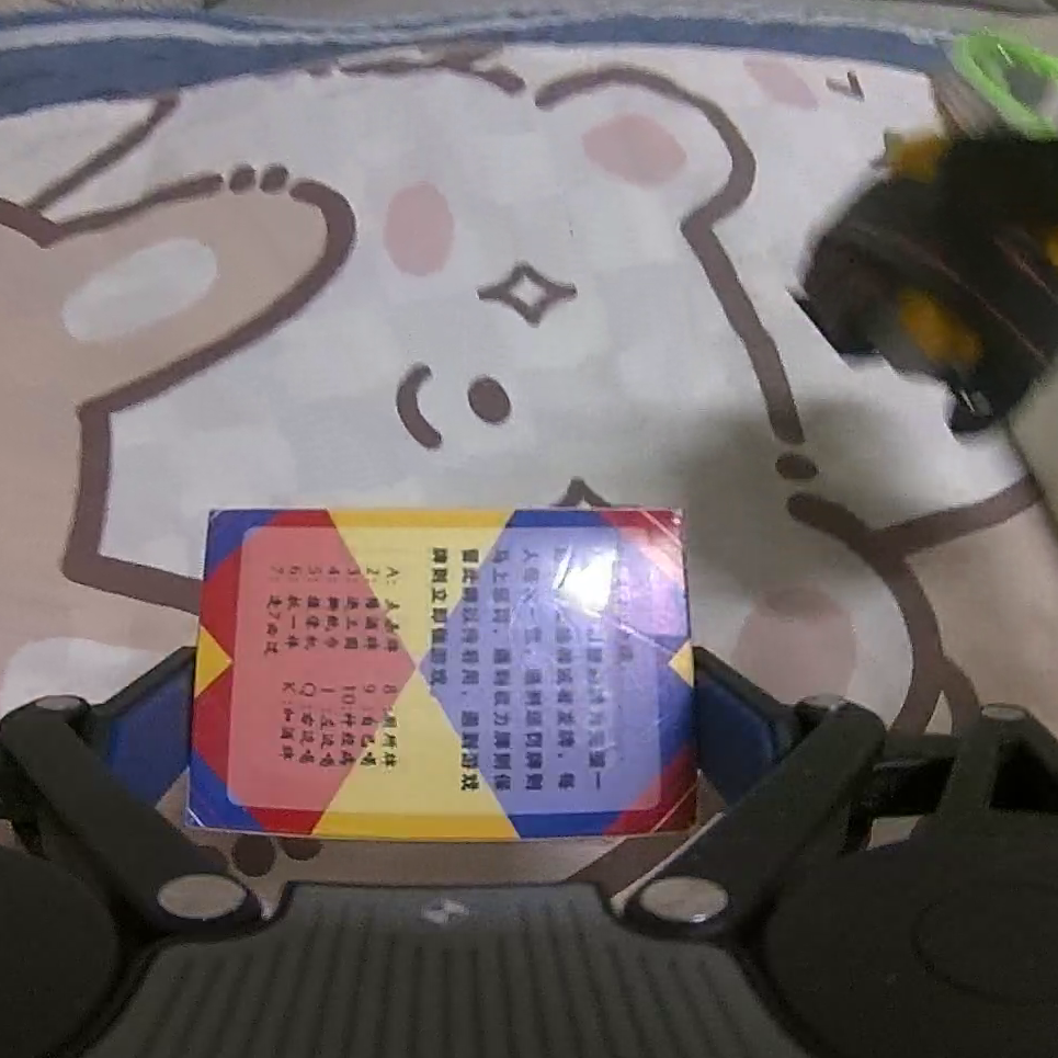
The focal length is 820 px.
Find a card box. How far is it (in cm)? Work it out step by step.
Location: (444, 673)
Opposite edges: (195, 678), (691, 673)
Apparent size = √((691 - 195)² + (678 - 673)²) = 496 px
Real size ≈ 8.2 cm
Depth = focal length × real size / apparent size = 820 × 8.2 / 496 = 13.6 cm
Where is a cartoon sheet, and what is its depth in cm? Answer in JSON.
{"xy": [4, 371], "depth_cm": 28.4}
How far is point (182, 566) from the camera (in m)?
0.250
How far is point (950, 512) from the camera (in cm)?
25.4
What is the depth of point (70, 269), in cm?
31.1
